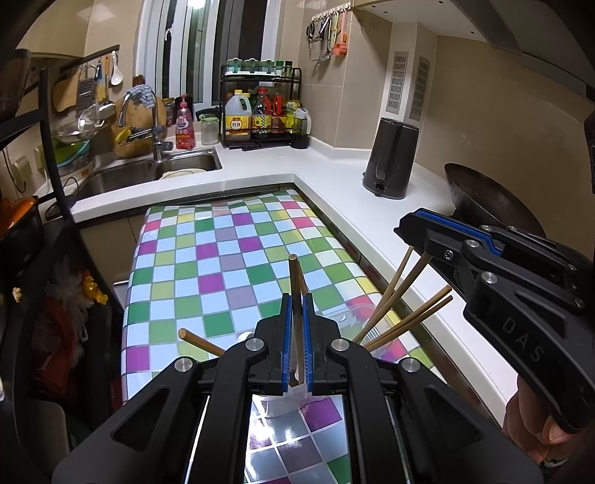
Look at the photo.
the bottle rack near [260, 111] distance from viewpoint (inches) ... 37.5
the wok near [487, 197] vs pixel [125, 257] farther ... pixel [125, 257]
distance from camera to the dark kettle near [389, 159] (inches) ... 23.7
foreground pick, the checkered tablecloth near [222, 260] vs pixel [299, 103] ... checkered tablecloth near [222, 260]
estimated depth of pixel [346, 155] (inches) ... 36.7
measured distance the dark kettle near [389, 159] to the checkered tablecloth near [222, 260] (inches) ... 20.8
